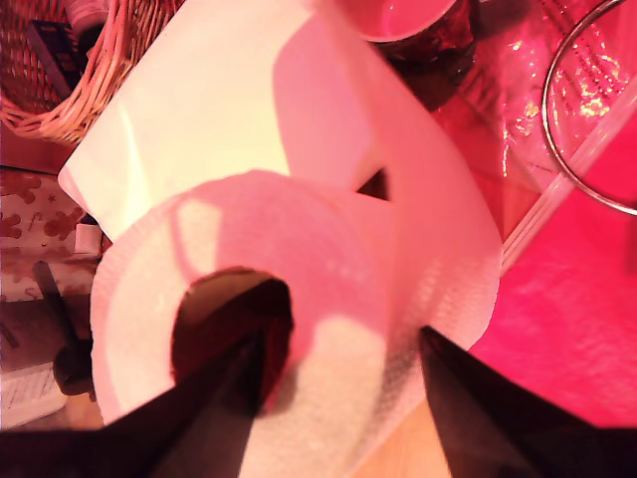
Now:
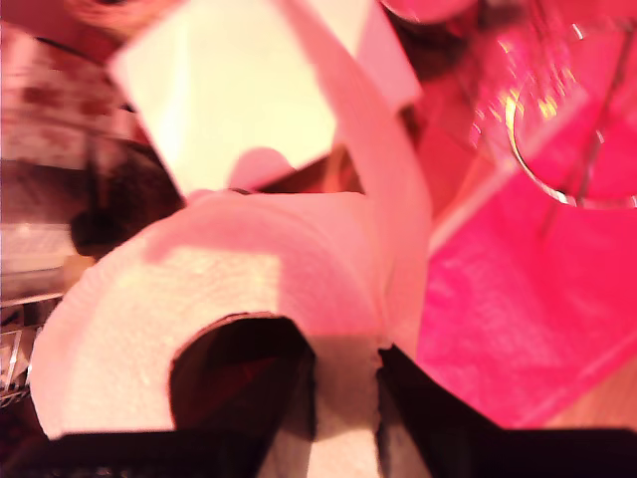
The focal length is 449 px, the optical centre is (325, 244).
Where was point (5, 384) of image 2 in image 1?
out of view
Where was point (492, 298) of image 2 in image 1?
[582, 367]
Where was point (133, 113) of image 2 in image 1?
[97, 224]
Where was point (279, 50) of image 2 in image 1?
[238, 117]
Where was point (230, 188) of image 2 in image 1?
hidden
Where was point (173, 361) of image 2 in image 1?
moved
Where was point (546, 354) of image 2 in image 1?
out of view
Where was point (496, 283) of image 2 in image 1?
[582, 346]
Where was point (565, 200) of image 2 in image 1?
out of view
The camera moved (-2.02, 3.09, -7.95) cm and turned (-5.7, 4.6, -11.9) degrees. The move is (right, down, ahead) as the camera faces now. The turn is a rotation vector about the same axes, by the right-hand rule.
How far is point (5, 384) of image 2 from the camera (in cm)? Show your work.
In image 1: out of view, so can't triangulate
Estimated depth ≈ 52.3 cm
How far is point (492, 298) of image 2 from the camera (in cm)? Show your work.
In image 1: (582, 367)
Lens distortion: small
Without the rotation = (582, 367) rotated by (5.7, -4.6, 11.9) degrees = (506, 360)
Parallax in y = 360 − 298 = 62 px
Pixels from centre = 360 − 244 = 116 px
Depth = (focal length × move down − pixels from centre × move ahead) / parallax = (449 × 3.09 − 116 × (-7.95)) / 62 = (1387.41 − (-922.2)) / 62 = 2309.61 / 62 = 37.3 cm
